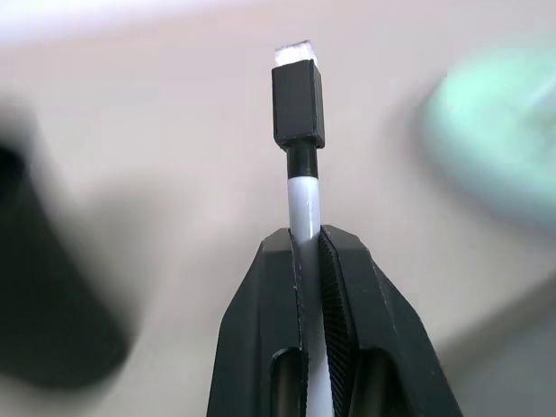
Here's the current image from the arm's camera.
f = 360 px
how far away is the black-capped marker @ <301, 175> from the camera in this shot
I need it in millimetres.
98
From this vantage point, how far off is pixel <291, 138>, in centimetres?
10.0
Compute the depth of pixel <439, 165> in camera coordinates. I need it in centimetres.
24.2
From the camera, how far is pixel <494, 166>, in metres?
0.218
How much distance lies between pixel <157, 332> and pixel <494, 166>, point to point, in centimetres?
21.8
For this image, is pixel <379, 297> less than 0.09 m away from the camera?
yes
